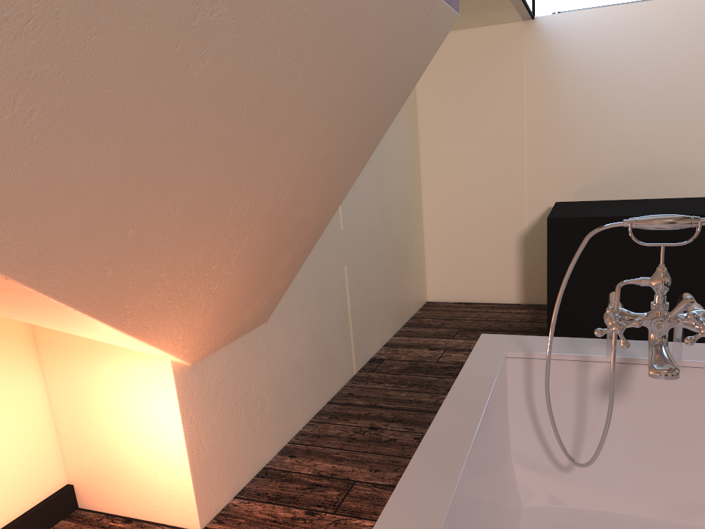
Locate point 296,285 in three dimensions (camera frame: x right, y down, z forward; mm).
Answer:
(-240, -15, 2614)

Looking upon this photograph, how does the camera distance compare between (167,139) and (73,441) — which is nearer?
(167,139)

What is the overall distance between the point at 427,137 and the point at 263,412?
106 inches

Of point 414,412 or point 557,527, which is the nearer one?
point 557,527

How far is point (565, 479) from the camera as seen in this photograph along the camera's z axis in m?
1.53

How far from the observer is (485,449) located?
1236 mm

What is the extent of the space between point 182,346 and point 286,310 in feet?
2.72

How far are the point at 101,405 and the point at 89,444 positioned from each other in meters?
0.19

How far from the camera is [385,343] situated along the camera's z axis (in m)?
3.77

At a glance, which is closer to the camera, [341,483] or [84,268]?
[84,268]

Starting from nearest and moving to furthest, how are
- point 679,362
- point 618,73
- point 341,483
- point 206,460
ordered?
point 679,362 → point 206,460 → point 341,483 → point 618,73

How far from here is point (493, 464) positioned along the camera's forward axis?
4.40ft

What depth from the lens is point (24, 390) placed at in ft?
6.58

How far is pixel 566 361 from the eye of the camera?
1514mm

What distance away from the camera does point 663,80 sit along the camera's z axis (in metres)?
3.78

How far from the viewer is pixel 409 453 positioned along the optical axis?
7.97 feet

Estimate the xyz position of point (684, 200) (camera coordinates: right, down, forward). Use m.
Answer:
(1.89, -0.50, 3.47)

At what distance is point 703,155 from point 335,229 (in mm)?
2465

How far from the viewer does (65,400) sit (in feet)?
6.77

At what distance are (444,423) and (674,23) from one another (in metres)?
3.60

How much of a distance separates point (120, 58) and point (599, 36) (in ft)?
12.5

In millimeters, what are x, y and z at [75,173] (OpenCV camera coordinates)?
(-390, -163, 859)

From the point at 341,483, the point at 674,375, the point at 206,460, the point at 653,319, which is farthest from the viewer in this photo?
the point at 341,483
